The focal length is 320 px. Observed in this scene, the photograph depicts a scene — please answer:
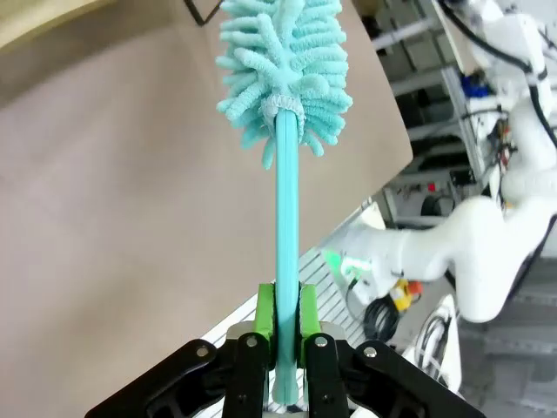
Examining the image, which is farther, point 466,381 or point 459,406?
point 466,381

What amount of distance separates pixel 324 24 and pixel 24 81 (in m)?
0.399

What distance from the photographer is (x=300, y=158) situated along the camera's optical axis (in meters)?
0.549

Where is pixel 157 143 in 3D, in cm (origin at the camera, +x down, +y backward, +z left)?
(-9.7, -40.4, 17.3)

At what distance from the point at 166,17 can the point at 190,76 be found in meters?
0.109

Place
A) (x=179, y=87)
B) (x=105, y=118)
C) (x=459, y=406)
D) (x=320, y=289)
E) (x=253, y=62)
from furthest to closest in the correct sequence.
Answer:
(x=320, y=289), (x=179, y=87), (x=105, y=118), (x=253, y=62), (x=459, y=406)

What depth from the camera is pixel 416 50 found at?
8.817 ft

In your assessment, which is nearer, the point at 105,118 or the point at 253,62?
the point at 253,62

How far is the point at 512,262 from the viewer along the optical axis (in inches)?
21.01

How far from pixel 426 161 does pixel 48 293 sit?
251.1 centimetres

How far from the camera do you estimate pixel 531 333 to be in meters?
2.508

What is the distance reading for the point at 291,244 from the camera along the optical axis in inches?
5.12

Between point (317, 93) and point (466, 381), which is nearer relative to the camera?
point (317, 93)

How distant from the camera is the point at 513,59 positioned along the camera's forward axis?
46.8cm

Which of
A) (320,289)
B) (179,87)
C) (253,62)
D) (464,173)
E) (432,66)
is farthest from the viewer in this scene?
(432,66)

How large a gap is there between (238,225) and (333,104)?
354 mm

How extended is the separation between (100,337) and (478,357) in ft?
12.685

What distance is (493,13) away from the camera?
0.475m

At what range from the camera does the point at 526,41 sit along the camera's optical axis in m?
0.418

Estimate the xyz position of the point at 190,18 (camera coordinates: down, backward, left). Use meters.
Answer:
(-0.310, -0.420, 0.148)

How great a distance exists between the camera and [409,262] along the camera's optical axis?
0.666 metres

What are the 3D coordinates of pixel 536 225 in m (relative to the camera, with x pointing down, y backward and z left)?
(0.027, -0.596, -0.619)

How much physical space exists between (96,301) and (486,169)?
6.467ft
